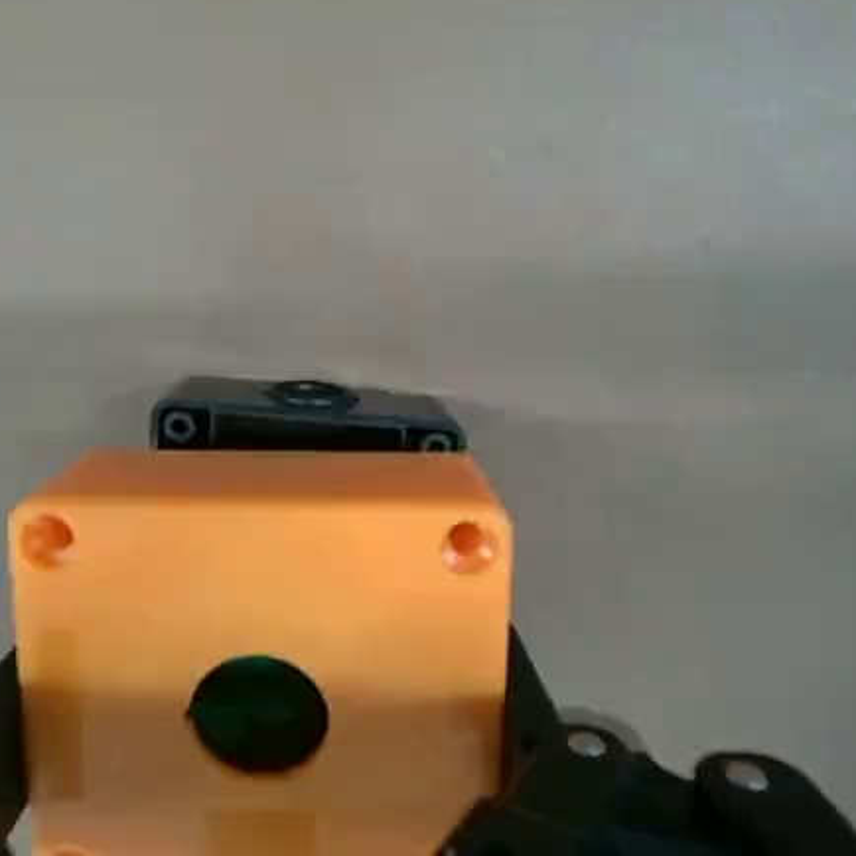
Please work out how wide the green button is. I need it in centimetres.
approx. 2.0 cm

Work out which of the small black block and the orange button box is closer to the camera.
the orange button box

